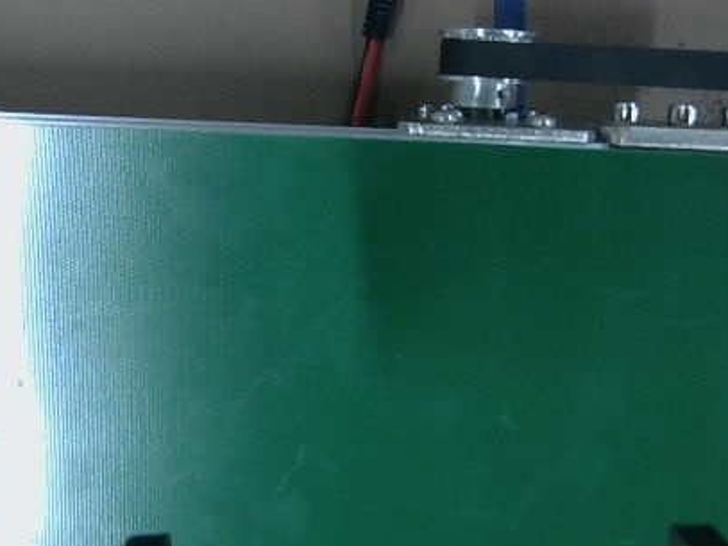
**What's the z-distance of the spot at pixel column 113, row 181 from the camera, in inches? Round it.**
8

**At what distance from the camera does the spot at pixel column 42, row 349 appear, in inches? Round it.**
9

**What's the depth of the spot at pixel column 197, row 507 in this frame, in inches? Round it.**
9

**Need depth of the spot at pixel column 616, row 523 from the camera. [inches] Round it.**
9

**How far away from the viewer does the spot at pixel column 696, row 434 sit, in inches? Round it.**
9

